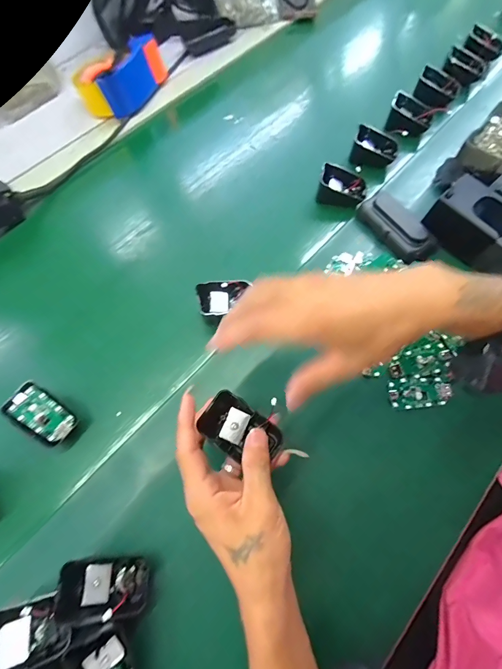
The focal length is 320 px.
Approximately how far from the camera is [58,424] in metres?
0.341

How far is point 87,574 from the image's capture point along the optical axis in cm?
27.6

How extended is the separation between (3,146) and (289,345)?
68.5 centimetres

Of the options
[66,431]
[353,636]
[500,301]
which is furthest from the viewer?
[66,431]

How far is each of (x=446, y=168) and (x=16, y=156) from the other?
0.733 meters

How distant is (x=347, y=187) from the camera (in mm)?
461

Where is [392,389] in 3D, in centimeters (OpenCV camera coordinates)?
(15.4, 5.9, 35.1)

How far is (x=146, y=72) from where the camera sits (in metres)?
0.558

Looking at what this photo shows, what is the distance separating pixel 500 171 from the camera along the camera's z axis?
1.405 ft

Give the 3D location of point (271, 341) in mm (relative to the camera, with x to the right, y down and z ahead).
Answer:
(14, 5, 228)

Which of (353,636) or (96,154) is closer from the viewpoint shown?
(353,636)

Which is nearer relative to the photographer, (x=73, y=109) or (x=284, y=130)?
(x=284, y=130)

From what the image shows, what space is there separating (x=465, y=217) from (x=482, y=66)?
1.309 ft

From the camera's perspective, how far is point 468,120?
1.707 feet

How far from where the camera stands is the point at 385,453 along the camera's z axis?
1.104ft

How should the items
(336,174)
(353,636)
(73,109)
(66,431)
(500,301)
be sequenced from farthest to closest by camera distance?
(73,109) > (336,174) > (66,431) > (353,636) > (500,301)

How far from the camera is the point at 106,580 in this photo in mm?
281

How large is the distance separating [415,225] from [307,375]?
28.7cm

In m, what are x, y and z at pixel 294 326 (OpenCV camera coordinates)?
(0.030, -0.006, 0.225)

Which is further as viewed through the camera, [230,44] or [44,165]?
[230,44]

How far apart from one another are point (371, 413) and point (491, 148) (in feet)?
1.390

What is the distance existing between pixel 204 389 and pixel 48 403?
0.541ft

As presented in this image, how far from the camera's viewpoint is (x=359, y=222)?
0.440m
